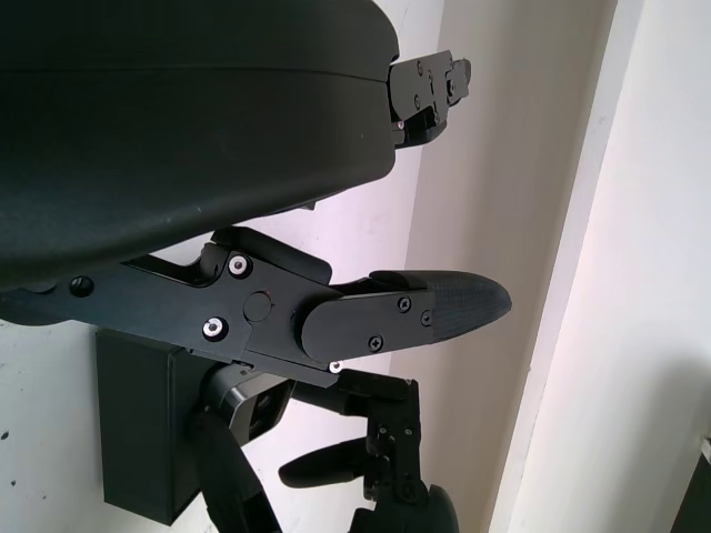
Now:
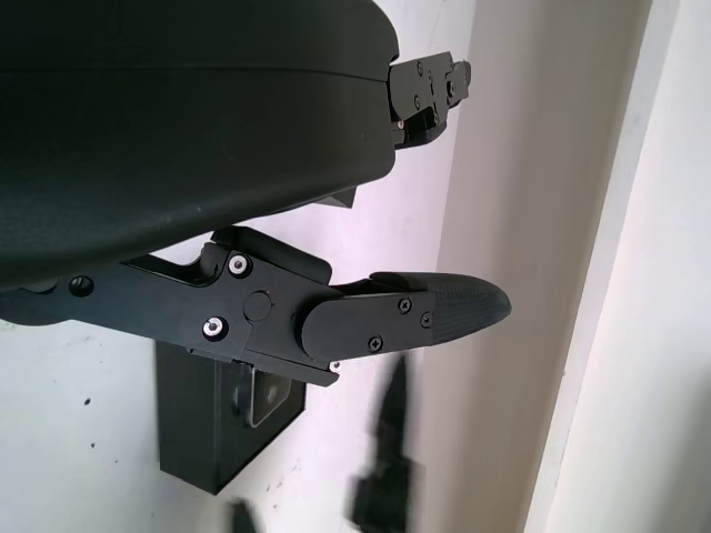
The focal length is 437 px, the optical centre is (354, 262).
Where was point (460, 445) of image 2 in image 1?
[428, 442]
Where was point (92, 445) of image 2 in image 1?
[13, 483]
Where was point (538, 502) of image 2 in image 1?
[504, 496]
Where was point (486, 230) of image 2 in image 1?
[454, 227]
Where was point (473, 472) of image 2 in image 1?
[441, 468]
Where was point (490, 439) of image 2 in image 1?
[457, 435]
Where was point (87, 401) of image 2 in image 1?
[5, 434]
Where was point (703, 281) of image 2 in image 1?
[662, 278]
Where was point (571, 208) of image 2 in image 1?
[538, 205]
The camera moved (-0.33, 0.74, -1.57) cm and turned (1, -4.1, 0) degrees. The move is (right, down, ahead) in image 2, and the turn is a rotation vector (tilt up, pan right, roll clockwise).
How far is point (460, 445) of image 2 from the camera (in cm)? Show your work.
Match in image 1: (428, 442)
Lens distortion: small
With the camera's turn undone = (428, 442) rotated by (-1, 4.1, 0) degrees = (461, 454)
Shift in y = 454 - 445 = 9 px, too small to triangulate
Depth ~ 72.4 cm
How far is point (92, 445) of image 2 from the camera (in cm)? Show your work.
Match in image 1: (13, 483)
Lens distortion: small
With the camera's turn undone = (13, 483) rotated by (-1, 4.1, 0) degrees = (58, 481)
Shift in y = 481 - 445 = 36 px
Pixels from centre = 481 - 262 = 219 px
Depth = (focal length * move down - pixels from centre * move ahead) / shift = (437 * 0.74 - 219 * (-1.57)) / 36 = (323.38 - (-343.83)) / 36 = 667.21 / 36 = 18.5 cm
